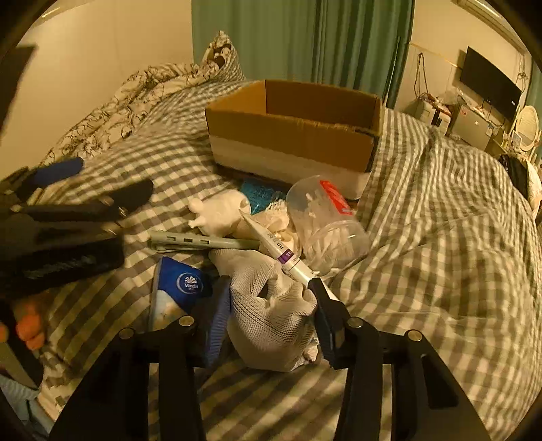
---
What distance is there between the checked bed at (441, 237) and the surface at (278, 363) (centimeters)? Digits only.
20.1

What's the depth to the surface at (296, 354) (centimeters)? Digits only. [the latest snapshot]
10.2

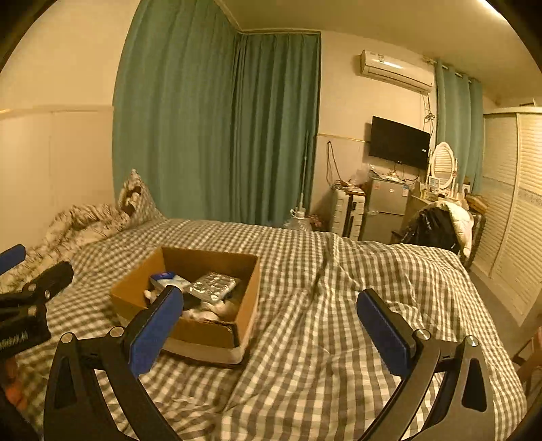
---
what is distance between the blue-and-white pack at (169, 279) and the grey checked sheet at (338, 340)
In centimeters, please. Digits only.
31.8

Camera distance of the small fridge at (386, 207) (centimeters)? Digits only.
173.4

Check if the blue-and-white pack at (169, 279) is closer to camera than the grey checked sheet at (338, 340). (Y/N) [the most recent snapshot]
N

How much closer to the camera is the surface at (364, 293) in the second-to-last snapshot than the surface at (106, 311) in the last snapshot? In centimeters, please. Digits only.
11.2

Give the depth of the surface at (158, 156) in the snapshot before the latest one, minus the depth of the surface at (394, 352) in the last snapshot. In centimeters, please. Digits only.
16.2

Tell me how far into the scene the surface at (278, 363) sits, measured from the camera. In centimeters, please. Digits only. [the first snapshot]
10.4

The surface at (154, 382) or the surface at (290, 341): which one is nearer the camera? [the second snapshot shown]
surface at (154, 382)

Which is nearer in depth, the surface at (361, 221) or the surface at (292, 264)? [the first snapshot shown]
surface at (292, 264)

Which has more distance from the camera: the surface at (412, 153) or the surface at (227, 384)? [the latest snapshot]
surface at (412, 153)

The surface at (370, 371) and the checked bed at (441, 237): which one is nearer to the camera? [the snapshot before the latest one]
surface at (370, 371)

